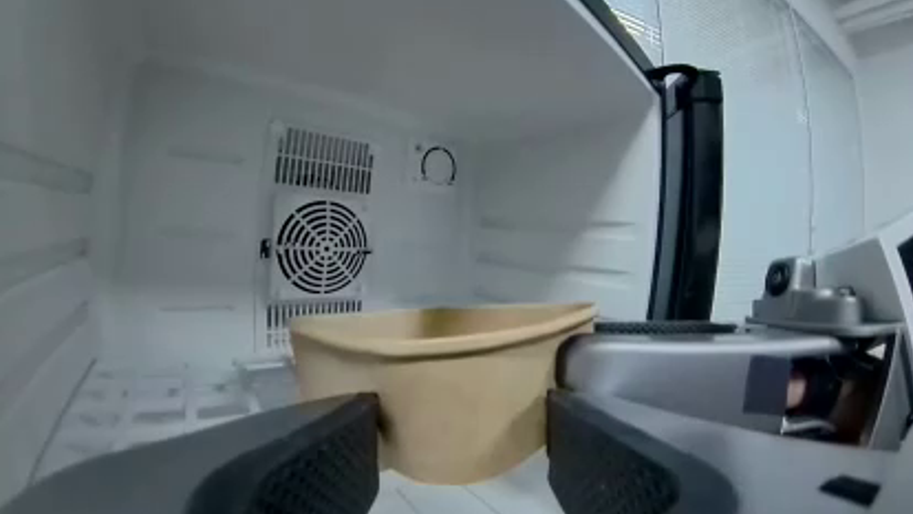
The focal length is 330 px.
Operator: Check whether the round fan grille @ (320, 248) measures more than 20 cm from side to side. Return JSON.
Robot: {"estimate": false}
